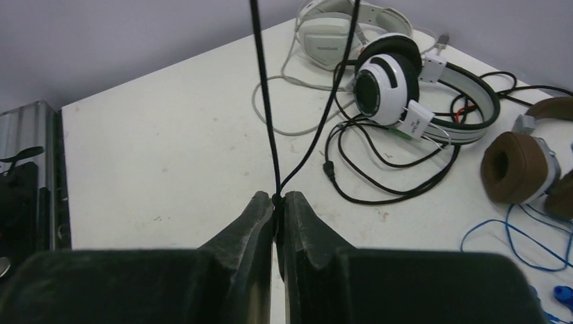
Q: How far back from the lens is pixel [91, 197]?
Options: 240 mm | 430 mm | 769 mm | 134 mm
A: 430 mm
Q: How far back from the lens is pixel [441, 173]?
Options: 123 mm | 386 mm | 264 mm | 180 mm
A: 386 mm
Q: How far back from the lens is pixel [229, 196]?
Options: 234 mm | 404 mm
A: 404 mm
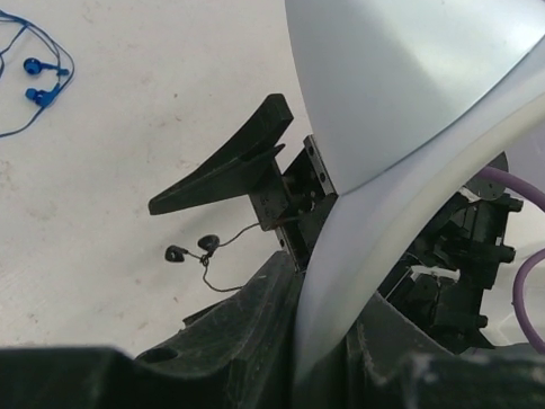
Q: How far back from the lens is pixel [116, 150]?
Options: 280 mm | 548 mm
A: 548 mm
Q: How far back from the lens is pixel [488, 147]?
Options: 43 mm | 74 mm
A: 74 mm
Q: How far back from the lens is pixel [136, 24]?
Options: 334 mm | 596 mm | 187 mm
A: 596 mm
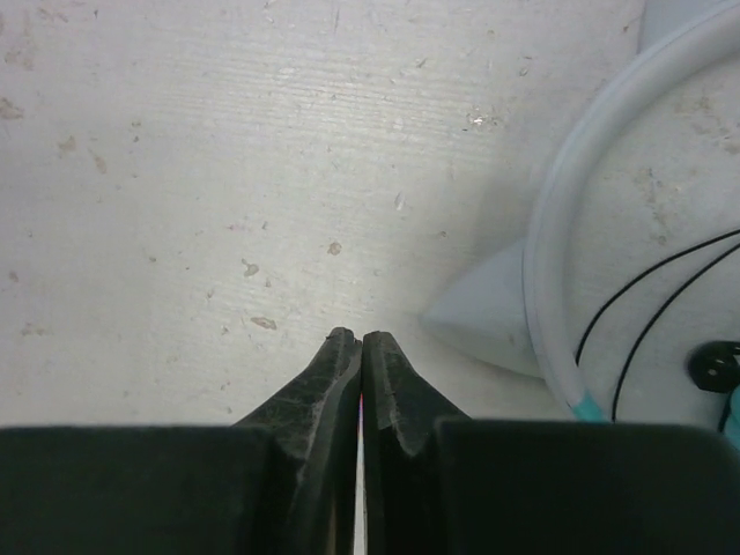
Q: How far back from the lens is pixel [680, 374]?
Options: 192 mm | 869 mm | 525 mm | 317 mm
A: 192 mm
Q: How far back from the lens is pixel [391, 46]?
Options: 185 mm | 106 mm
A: 185 mm
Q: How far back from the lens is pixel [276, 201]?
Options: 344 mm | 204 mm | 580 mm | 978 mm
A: 204 mm
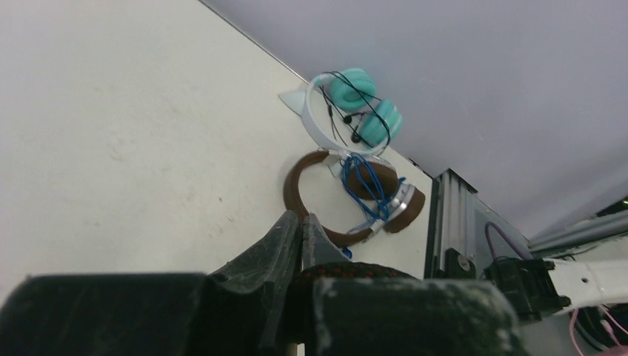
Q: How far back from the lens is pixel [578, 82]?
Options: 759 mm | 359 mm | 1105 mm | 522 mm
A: 522 mm
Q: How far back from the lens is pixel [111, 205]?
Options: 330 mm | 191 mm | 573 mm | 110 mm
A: 330 mm
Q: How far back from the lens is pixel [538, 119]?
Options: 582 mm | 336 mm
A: 582 mm
